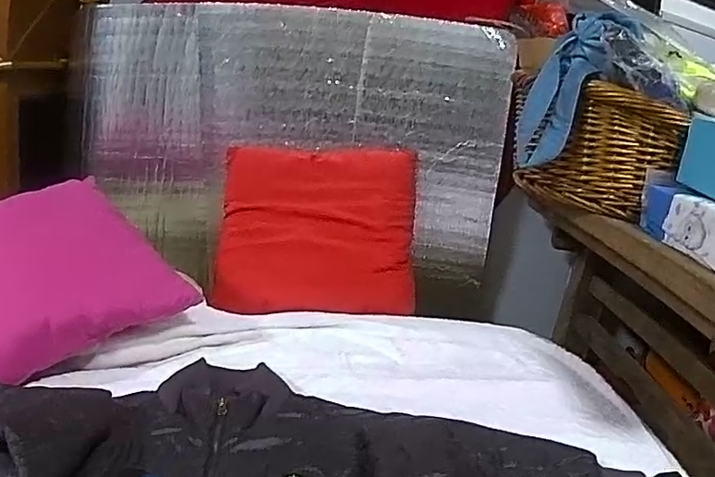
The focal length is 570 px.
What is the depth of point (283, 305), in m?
1.020
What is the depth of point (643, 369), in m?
1.139
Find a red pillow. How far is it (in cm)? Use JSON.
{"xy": [317, 227], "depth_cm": 110.1}
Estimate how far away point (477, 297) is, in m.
1.326
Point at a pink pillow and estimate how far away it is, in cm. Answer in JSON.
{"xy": [44, 274], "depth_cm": 68.4}
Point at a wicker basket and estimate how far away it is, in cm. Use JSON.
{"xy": [624, 136], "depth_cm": 80.6}
